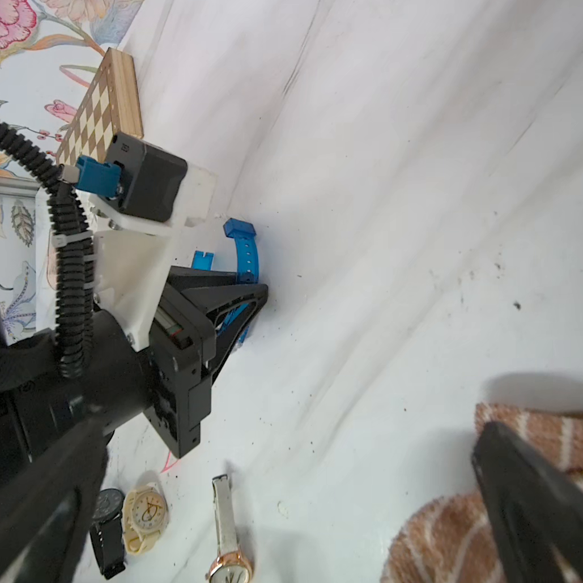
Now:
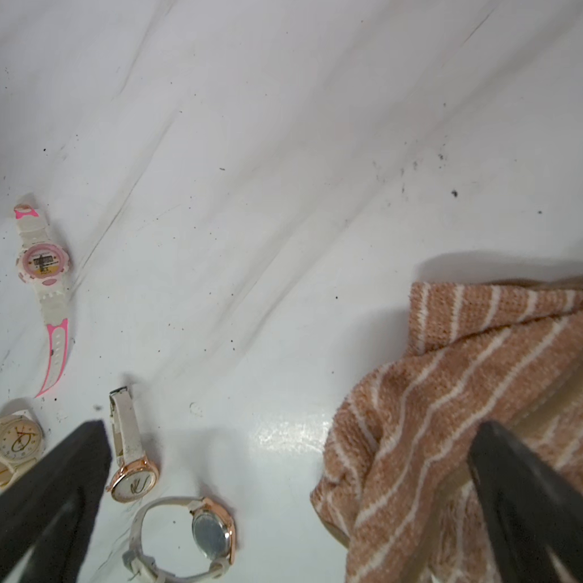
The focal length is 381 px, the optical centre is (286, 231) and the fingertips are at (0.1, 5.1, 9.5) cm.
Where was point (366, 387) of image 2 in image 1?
[421, 519]
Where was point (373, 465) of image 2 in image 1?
out of view
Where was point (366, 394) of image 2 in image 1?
[420, 527]
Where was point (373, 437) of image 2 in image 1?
[430, 580]
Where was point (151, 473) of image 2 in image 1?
[245, 570]
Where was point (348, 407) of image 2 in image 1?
[403, 539]
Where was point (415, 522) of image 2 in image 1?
out of view
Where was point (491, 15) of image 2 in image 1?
[534, 123]
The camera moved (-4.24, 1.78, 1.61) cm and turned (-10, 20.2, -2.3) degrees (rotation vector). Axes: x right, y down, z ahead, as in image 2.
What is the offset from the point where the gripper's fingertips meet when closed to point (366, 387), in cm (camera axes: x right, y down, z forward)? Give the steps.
Same point in image 1: (421, 519)
Lens distortion: small
Without the rotation = (421, 519) rotated by (10, -20.2, 2.3) degrees = (266, 417)
Parallax in x = 266 - 366 = -100 px
Pixels from centre = 266 - 286 = -20 px
Depth = (focal length × move right - pixels from centre × move ahead) / parallax = (381 × (-4.24) - (-20) × 1.61) / (-100) = (-1615.44 - (-32.2)) / (-100) = -1583.24 / (-100) = 15.8 cm
Right of the camera ≈ 3.4 cm
Down from the camera ≈ 6.1 cm
From the fingertips = (right, down, depth) - fingertips = (3.4, 6.1, 15.8) - (0.1, 5.1, 9.5) = (3.3, 1.0, 6.3) cm
Would the fingertips close on that exact spot? no
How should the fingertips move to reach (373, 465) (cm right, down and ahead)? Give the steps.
Same point in image 1: out of view, so can't triangulate
Depth ≈ 15.0 cm
Right of the camera ≈ 3.4 cm
Down from the camera ≈ 8.6 cm
From the fingertips = (right, down, depth) - fingertips = (3.4, 8.6, 15.0) - (0.1, 5.1, 9.5) = (3.3, 3.5, 5.5) cm
Would the fingertips close on that exact spot? no
